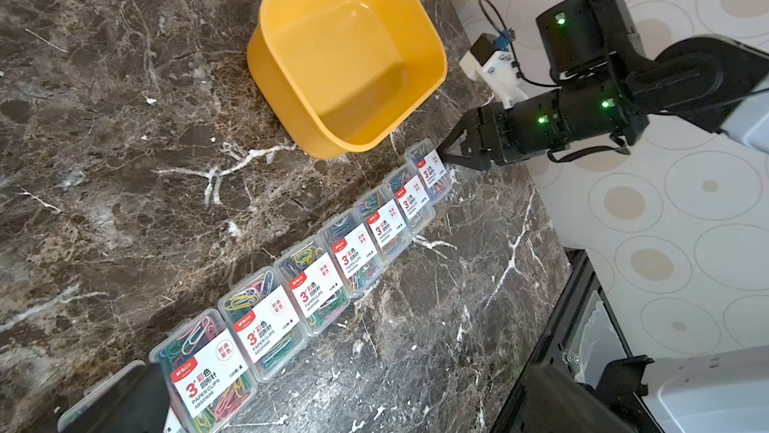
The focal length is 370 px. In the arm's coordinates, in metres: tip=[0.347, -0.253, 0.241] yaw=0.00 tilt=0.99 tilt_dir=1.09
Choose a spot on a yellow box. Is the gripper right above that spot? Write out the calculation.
Yellow box: pixel (346, 50)
Going straight down, the gripper lands at: (167, 348)
Error right in the image: about 0.157 m
Error up in the image: about 0.308 m
Image right, in the arm's axes = (cos(yaw), sin(yaw)) = (cos(0.00), sin(0.00)) = (1.000, 0.000)
Image up, in the arm's axes = (-sin(yaw), cos(yaw)) = (0.000, 1.000)
Move = error right * image right + error up * image up = 0.157 * (1.000, 0.000) + 0.308 * (0.000, 1.000) = (0.157, 0.308) m
Goal = tip + move = (0.347, -0.253) + (0.157, 0.308) = (0.504, 0.055) m
Length of the move = sqrt(0.157^2 + 0.308^2) = 0.346 m
Lined up (within 0.02 m)? 0.346 >= 0.02, so no
